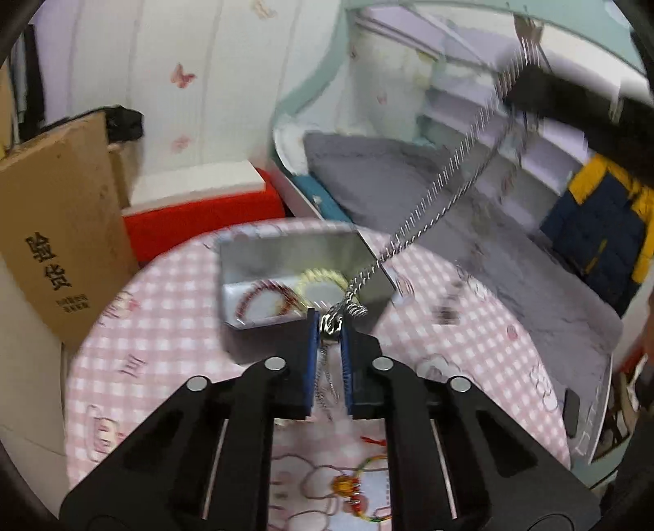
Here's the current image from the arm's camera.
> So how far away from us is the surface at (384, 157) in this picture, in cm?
Somewhere near 126.1cm.
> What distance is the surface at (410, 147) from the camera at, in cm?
Estimated at 134.7cm.
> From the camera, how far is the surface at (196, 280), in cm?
The depth is 25.1cm.
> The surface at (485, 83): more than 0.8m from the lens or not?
Yes
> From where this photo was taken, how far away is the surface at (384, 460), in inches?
Around 5.8in.
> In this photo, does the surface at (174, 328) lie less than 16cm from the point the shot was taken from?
No
